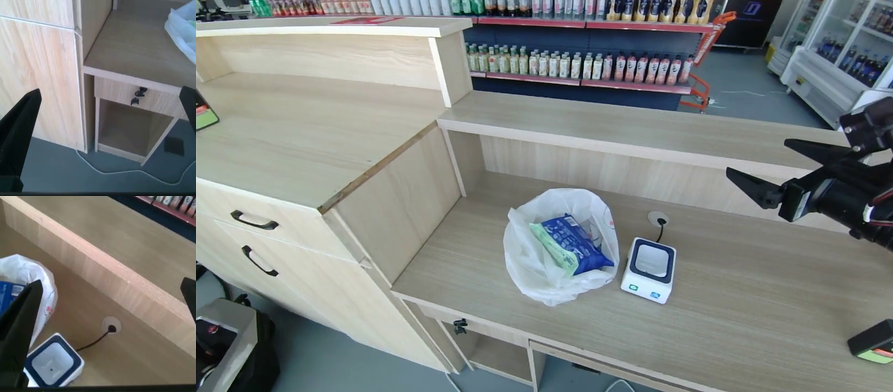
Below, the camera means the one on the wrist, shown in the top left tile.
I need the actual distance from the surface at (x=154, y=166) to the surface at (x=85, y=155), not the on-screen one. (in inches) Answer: 15.8in
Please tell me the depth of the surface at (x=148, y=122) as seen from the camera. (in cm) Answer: 104.4cm
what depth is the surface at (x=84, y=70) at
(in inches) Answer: 19.5in
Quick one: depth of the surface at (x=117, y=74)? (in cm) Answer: 47.3cm
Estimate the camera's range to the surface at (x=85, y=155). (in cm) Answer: 103.1cm
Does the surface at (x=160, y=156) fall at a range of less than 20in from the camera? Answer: no
